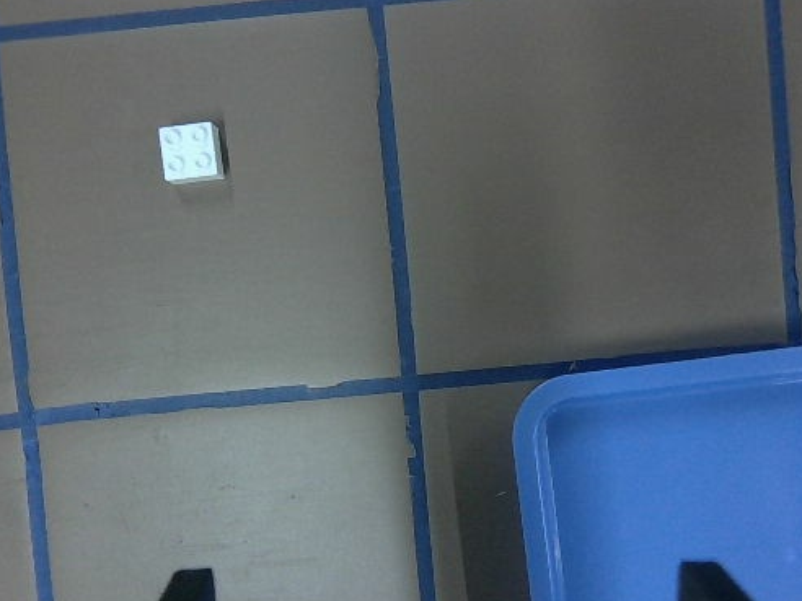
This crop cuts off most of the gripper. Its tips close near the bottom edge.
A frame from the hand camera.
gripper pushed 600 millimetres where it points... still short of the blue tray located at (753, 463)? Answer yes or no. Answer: No
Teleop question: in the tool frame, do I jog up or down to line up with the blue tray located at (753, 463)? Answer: For pointing at the blue tray located at (753, 463), the required vertical shift in gripper coordinates is down.
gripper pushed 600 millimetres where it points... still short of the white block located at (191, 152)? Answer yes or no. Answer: No
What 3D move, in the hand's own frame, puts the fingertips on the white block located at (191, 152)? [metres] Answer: Shift 0.128 metres left, 0.118 metres up and 0.303 metres forward.
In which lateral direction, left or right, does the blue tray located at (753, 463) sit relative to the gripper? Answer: Easy: right.
